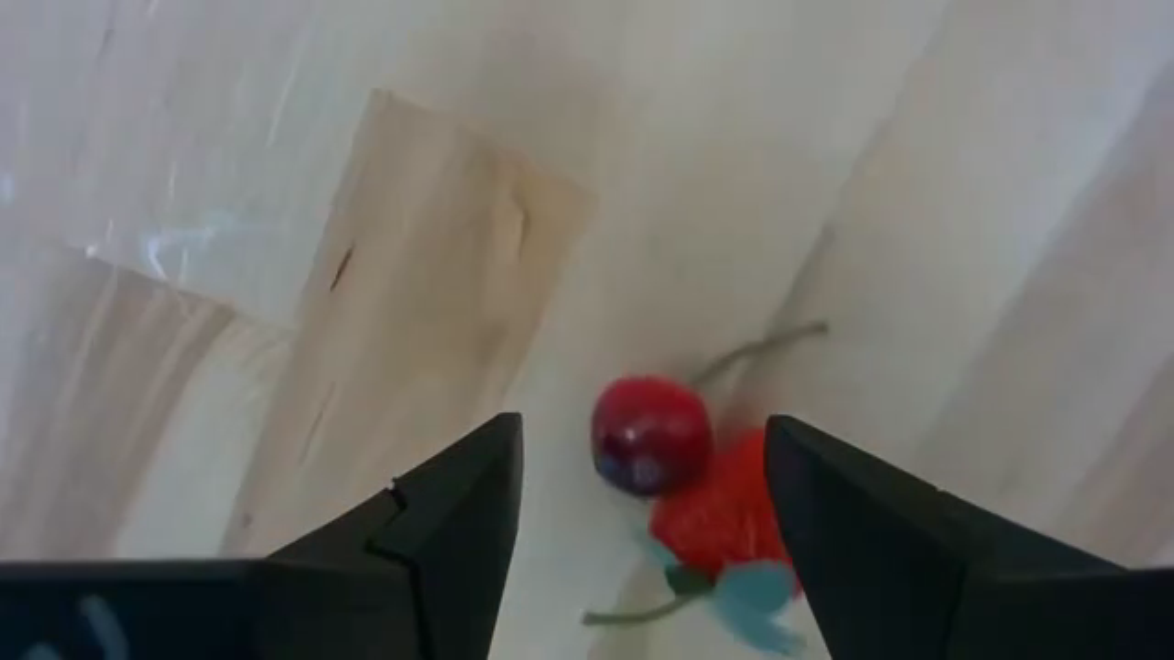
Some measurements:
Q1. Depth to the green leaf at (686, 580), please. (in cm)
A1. 12.1 cm.

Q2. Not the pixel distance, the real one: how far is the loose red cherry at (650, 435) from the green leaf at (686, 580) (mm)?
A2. 33 mm.

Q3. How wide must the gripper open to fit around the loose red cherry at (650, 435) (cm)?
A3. 2.4 cm.

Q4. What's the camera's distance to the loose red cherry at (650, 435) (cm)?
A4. 11.3 cm.

